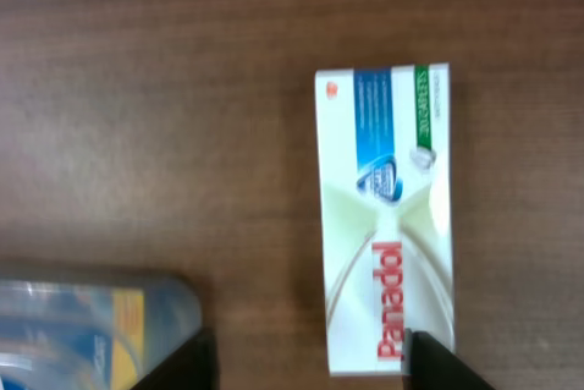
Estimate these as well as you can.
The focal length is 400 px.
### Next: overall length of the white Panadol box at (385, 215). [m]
About 0.122 metres.

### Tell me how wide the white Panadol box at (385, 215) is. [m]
About 0.052 metres.

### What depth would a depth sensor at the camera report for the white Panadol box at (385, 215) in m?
About 0.159 metres.

